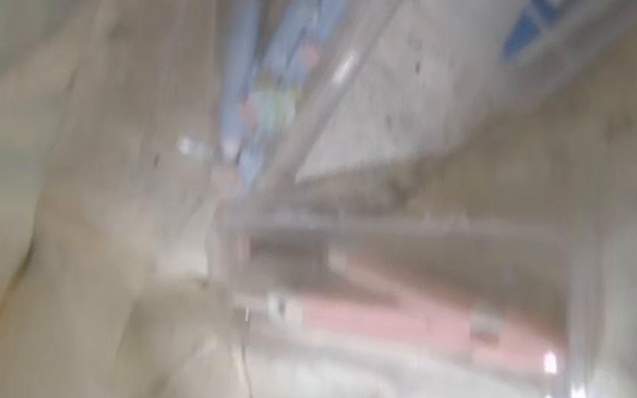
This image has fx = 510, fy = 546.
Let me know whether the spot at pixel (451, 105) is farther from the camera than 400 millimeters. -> No.
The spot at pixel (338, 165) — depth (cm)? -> Approx. 18.4 centimeters.
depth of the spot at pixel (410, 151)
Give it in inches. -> Approx. 6.5 inches.
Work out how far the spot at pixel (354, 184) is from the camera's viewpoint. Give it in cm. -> Approx. 18.1 centimeters.
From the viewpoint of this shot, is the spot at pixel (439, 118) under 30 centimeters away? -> Yes.
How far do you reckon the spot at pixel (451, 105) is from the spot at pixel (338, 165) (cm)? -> Approx. 4.8 centimeters.
